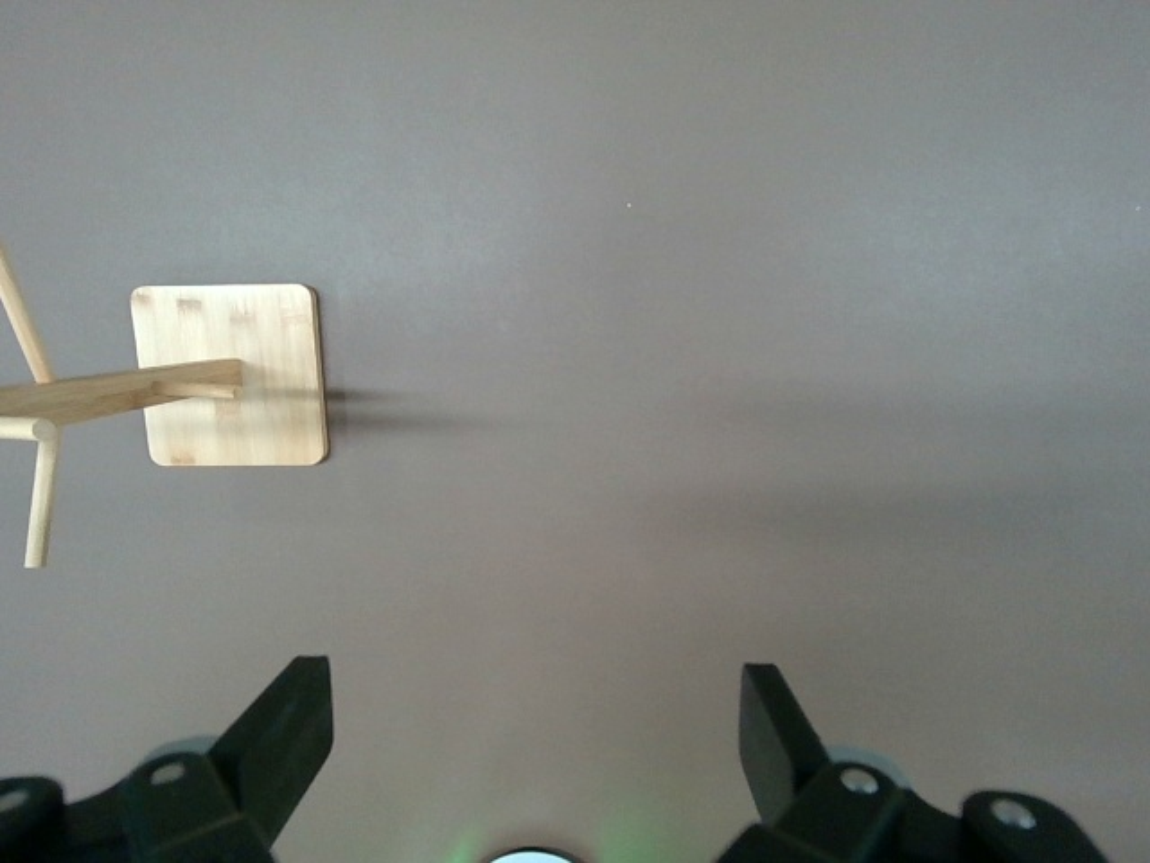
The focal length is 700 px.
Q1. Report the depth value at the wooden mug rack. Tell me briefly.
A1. 59.3 centimetres, roughly.

